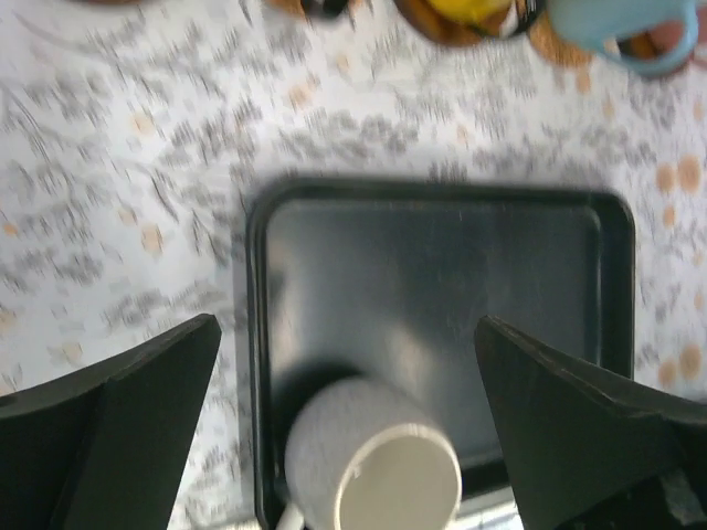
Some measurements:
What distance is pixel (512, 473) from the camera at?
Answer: The camera is 4.7 inches from pixel (512, 473).
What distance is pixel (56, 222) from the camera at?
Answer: The camera is 9.1 inches from pixel (56, 222).
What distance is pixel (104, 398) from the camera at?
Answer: The camera is 3.3 inches from pixel (104, 398).
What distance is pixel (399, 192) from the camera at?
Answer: The camera is 11.7 inches from pixel (399, 192).
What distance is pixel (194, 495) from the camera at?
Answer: The camera is 10.5 inches from pixel (194, 495).
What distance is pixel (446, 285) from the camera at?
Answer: The camera is 13.1 inches from pixel (446, 285).
